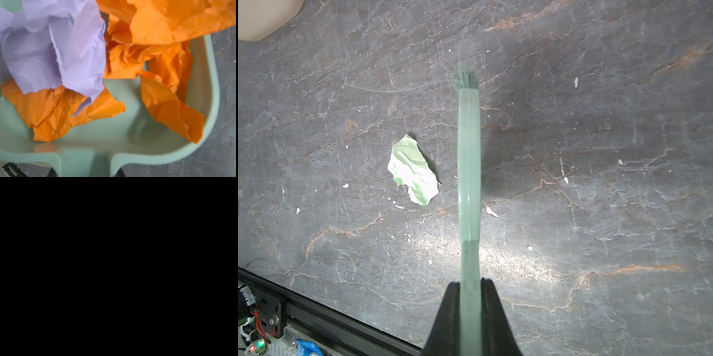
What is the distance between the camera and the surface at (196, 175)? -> Approximately 397 millimetres
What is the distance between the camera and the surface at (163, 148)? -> Approximately 98 millimetres
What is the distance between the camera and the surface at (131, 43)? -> Approximately 84 millimetres
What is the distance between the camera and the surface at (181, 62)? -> Approximately 108 millimetres
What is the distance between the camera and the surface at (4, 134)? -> Approximately 95 millimetres
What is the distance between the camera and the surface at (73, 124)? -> Approximately 105 millimetres
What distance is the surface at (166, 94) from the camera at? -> Approximately 105 millimetres
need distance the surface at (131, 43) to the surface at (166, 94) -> Approximately 37 millimetres
